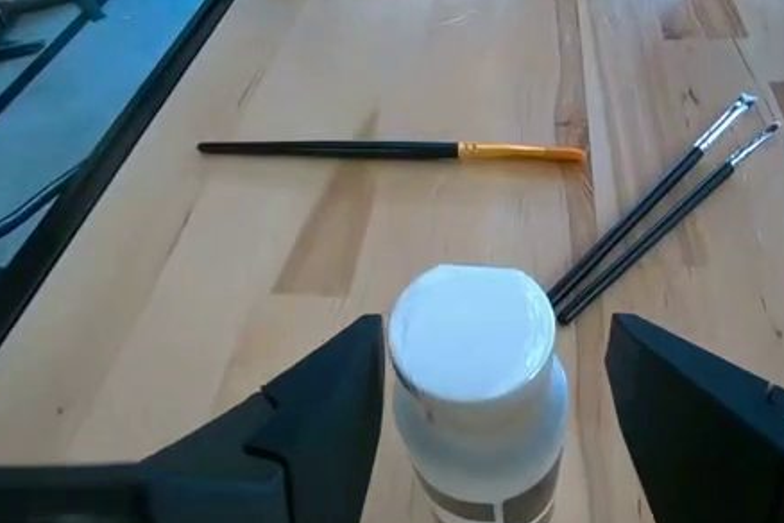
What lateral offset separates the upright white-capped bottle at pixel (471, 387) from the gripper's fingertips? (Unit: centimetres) Left 0.7 cm.
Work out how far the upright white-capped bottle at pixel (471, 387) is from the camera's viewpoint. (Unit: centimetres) 8.6 cm.
